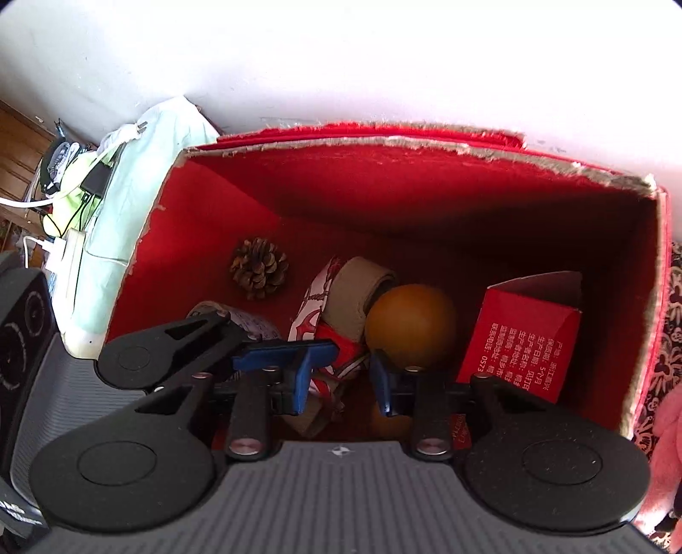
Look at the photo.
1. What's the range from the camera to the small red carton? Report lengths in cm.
11.3 cm
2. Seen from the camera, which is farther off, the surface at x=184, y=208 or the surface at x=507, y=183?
the surface at x=184, y=208
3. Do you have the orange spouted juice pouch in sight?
no
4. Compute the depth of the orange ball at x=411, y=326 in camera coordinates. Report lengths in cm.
17.1 cm
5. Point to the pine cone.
x=258, y=269
